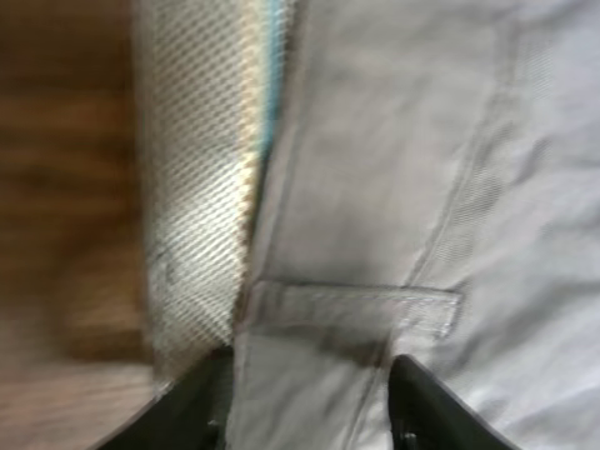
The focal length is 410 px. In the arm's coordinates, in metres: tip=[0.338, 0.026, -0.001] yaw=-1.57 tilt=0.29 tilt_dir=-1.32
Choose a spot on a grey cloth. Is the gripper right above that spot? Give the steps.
Grey cloth: pixel (491, 170)
Spot straight below the gripper: (303, 353)
Gap right in the image ≈ 0.049 m
Gap up in the image ≈ 0.043 m
Image right, in the arm's axes = (cos(yaw), sin(yaw)) = (cos(-1.57), sin(-1.57)) = (0.001, -1.000)
Image up, in the arm's axes = (-sin(yaw), cos(yaw)) = (1.000, 0.001)
Move = gap right · image right + gap up · image up = 0.049 · (0.001, -1.000) + 0.043 · (1.000, 0.001) = (0.043, -0.049) m
New position = tip + move = (0.338, 0.026) + (0.043, -0.049) = (0.381, -0.023) m
Distance to move = √(0.043² + (-0.049)²) = 0.065 m
Lined up (within 0.02 m)? 0.065 ≥ 0.02, so no
